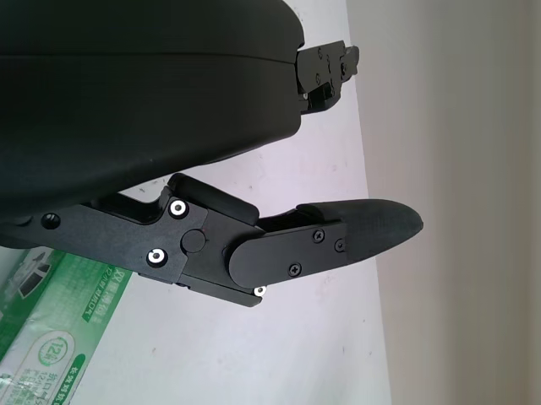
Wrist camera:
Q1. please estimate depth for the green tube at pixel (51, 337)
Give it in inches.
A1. I'd estimate 3in.

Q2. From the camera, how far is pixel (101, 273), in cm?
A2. Its depth is about 10cm.

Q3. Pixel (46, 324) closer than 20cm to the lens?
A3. Yes

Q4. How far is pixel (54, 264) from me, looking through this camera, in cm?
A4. 9cm or so.

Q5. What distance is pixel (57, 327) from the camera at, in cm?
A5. The depth is 9cm.

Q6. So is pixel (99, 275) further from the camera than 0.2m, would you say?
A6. No

